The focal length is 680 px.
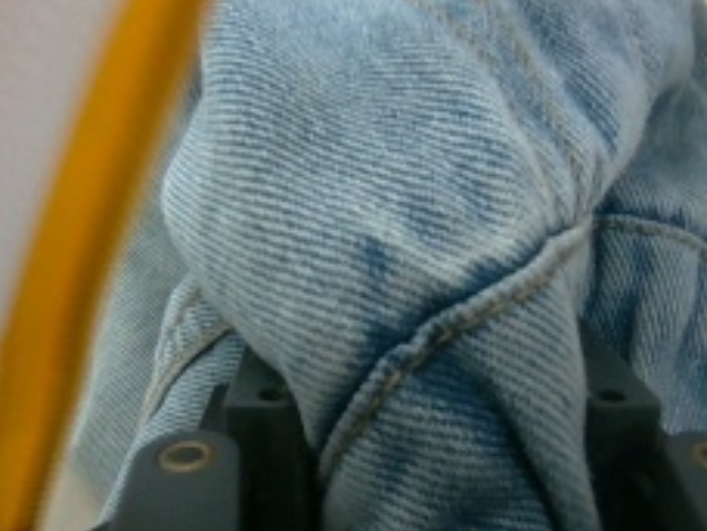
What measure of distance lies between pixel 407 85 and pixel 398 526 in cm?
4.9

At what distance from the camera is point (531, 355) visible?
69 millimetres

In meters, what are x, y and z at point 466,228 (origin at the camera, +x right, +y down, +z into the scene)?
(0.012, -0.004, 0.071)

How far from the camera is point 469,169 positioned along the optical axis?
0.244 feet

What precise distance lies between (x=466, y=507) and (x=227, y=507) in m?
0.03

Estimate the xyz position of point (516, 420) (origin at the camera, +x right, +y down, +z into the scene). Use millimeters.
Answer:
(17, 16, 69)

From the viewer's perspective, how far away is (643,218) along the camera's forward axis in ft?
0.35

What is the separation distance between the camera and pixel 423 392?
0.222ft

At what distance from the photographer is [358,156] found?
0.244ft

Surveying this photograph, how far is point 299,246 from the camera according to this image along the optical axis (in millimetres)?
69

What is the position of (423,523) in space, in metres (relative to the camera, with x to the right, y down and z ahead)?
(0.007, 0.027, 0.069)

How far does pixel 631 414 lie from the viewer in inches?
2.82

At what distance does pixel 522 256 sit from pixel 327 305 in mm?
21

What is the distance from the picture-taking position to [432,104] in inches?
3.09

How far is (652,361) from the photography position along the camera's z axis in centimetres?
10.0
